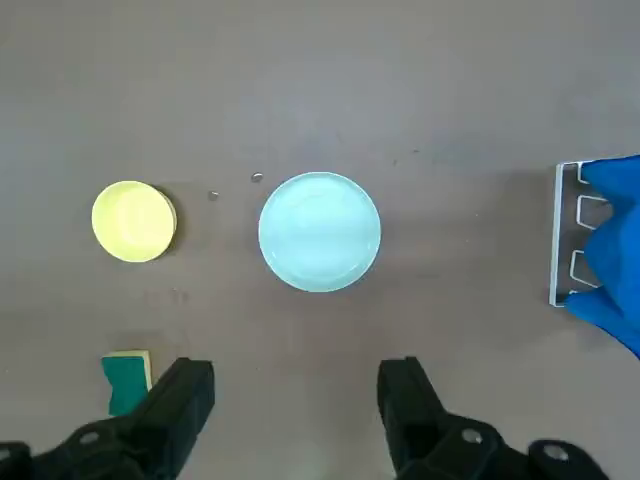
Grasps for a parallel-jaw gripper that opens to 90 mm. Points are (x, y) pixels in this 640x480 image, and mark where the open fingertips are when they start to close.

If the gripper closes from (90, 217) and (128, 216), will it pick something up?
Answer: Yes

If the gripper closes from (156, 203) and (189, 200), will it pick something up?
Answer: Yes

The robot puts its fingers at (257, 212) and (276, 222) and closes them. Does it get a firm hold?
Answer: Yes

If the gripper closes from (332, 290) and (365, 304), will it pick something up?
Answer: No

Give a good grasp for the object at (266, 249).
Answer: [[351, 246], [385, 261]]

